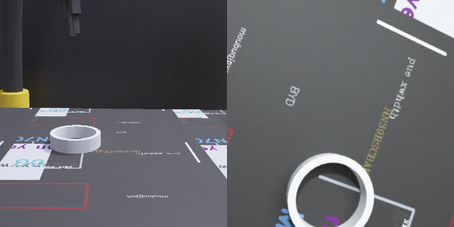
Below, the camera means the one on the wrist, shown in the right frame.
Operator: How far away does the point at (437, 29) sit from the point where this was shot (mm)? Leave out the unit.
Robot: 392
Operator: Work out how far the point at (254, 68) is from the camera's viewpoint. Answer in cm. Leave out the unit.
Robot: 34.0
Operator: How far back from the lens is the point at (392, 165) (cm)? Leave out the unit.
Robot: 37.0
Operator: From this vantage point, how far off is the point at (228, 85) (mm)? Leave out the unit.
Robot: 333
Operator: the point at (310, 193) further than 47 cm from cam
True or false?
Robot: false
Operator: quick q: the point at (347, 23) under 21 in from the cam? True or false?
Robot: true
